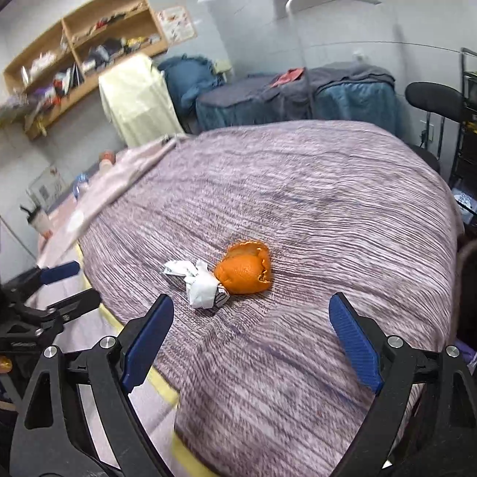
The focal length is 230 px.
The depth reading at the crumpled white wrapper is 0.215 m.
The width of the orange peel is 0.062 m.
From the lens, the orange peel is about 0.214 m away.
